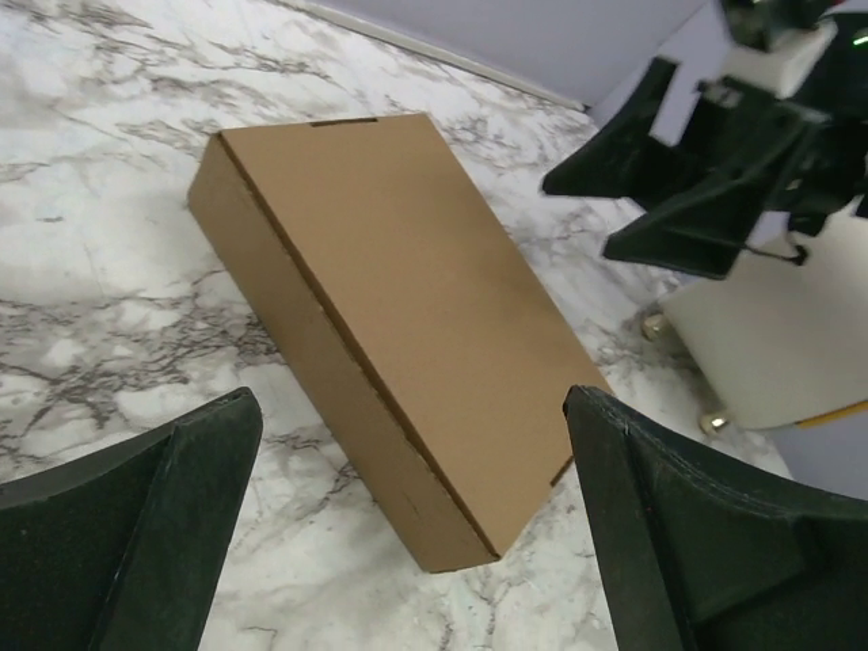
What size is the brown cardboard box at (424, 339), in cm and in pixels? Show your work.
Physical span ≈ 25.5 cm
Edge pixels: (286, 126), (535, 510)
Span in pixels = √((535 - 286)² + (510 - 126)²) = 458 px
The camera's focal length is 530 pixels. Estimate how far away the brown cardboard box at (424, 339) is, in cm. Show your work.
Distance = focal length × physical span / span in pixels = 530 × 25.5 / 458 = 29.5 cm
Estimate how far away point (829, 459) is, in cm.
70.6
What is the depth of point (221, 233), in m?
0.30
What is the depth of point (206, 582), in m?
0.11
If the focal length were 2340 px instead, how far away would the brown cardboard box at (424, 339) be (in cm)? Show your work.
Distance = focal length × physical span / span in pixels = 2340 × 25.5 / 458 = 130.3 cm
